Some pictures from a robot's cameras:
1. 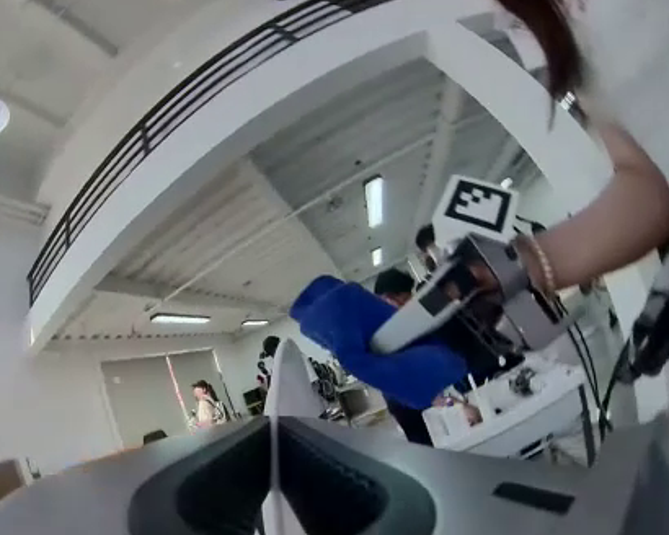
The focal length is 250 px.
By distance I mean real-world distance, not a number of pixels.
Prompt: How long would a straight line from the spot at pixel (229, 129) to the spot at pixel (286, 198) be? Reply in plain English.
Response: approx 1.28 metres

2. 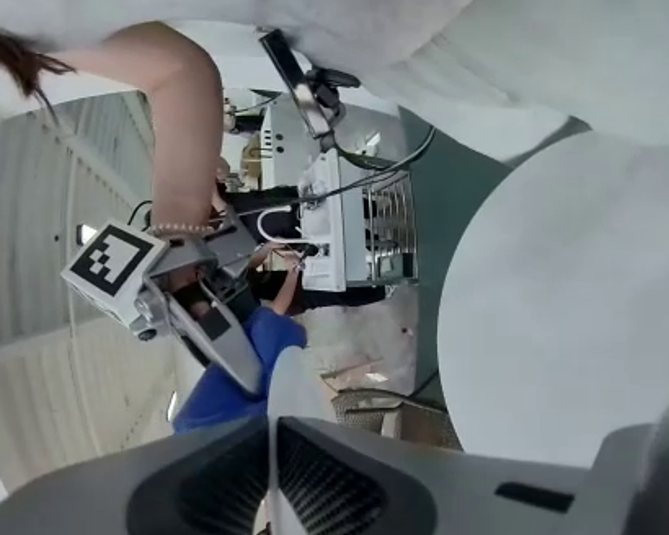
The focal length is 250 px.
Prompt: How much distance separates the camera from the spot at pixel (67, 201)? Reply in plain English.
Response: It's about 1.55 metres away.

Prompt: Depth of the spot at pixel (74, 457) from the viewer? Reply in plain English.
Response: The spot at pixel (74, 457) sits about 1.02 metres away.

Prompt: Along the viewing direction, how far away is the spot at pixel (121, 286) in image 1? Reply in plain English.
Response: Maybe 2.02 metres.

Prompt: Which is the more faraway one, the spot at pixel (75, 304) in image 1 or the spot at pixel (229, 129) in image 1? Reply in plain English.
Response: The spot at pixel (75, 304) in image 1, by depth.

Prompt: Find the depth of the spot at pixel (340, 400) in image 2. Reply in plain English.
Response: Roughly 0.82 metres.

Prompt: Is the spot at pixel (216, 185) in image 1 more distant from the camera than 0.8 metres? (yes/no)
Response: Yes

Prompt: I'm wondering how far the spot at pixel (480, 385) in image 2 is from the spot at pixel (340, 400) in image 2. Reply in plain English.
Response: I'd say 0.60 metres.

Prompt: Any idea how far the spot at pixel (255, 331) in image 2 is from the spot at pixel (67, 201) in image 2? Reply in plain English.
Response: Roughly 2.98 metres in a straight line.

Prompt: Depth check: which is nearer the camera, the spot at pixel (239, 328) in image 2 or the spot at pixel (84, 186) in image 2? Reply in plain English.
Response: Looks like the spot at pixel (239, 328) in image 2.

